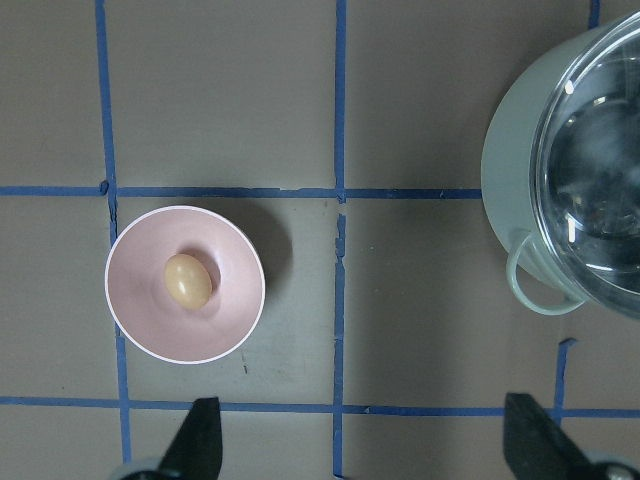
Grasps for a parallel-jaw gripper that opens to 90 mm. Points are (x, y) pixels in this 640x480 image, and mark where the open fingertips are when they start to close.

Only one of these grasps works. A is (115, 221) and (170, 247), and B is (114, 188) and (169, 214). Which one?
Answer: A

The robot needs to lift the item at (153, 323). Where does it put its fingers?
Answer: [[199, 270], [253, 337]]

